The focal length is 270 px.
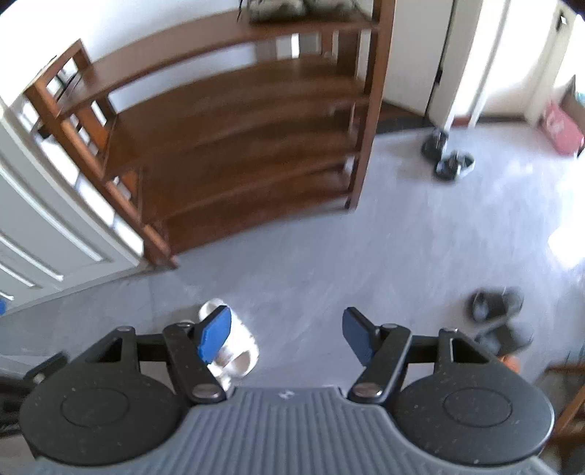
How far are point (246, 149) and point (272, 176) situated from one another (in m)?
0.13

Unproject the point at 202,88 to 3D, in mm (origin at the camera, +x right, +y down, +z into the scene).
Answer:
(-221, -407, 596)

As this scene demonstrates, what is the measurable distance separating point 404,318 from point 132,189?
89.0 cm

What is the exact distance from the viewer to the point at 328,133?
0.74 metres

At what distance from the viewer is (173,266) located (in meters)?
0.86

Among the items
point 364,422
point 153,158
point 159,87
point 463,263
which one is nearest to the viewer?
point 364,422

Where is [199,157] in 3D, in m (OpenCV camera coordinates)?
(-0.258, -0.257, 0.732)

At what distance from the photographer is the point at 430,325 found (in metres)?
0.75

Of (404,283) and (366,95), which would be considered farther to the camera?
(404,283)

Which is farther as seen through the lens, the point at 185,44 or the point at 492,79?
the point at 492,79

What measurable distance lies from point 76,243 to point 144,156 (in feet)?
1.21

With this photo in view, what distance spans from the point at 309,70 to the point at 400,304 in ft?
2.38

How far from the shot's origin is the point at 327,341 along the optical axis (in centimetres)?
75.6

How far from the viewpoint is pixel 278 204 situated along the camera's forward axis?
0.86m

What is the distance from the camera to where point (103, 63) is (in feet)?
1.31

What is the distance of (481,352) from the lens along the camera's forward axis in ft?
0.21

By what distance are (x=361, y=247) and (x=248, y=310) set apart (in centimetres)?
41.8

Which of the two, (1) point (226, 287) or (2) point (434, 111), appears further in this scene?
(2) point (434, 111)

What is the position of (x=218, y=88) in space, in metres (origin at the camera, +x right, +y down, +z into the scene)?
(-0.177, -0.396, 0.588)

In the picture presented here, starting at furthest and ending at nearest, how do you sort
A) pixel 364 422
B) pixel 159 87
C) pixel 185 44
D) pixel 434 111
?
pixel 434 111, pixel 159 87, pixel 185 44, pixel 364 422

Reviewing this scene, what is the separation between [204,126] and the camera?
51.7 cm

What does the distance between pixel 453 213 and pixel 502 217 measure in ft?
0.91

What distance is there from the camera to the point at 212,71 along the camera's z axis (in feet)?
2.29
